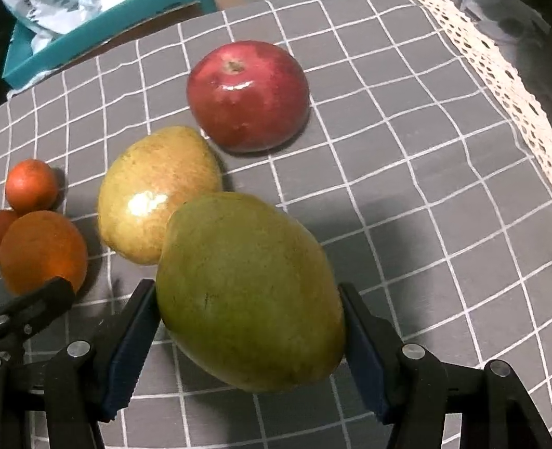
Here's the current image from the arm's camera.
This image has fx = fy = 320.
How far from the camera would you say the surface at [15, 374] is? 58 mm.
Estimate the camera's range to the surface at [112, 11]. 324 mm.
Estimate the camera's range to the green-yellow mango at [252, 289]. 82 mm.
The surface at [404, 333] vs the surface at [13, 100]: is the first one farther from the camera? No.
Estimate the distance from the camera to the surface at [90, 280]. 189 mm.
